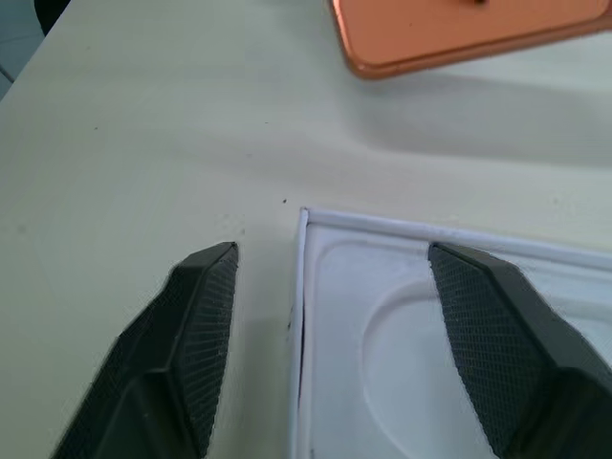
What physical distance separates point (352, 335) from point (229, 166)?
0.084m

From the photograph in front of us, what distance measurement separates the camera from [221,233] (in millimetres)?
138

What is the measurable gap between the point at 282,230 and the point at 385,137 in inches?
3.05

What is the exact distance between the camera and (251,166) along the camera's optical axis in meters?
0.159

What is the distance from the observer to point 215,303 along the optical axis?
0.078 m

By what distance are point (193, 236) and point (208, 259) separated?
0.055 m

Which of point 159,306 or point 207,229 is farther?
point 207,229

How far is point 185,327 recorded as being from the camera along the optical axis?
0.209ft

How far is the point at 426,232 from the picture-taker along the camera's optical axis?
0.152 m

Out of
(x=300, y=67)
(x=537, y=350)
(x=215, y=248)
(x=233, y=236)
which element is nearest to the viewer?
(x=537, y=350)

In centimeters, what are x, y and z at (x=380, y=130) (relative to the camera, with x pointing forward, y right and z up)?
(18.4, 3.8, 4.8)

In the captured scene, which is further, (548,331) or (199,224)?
(199,224)

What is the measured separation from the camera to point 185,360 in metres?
0.061

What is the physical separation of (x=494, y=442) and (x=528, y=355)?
0.79 inches

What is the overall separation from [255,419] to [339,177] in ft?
0.330

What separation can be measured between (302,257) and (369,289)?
2.6 cm

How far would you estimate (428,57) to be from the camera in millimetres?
161

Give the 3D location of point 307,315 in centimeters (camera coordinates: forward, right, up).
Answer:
(12.2, 0.2, -2.8)

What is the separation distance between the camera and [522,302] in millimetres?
67

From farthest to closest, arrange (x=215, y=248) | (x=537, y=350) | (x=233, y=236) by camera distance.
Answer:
(x=233, y=236) → (x=215, y=248) → (x=537, y=350)

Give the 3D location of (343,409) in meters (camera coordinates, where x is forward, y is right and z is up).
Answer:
(0.110, 0.012, -0.053)

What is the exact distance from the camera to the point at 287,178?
15.8 cm

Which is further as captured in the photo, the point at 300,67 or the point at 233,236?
the point at 300,67
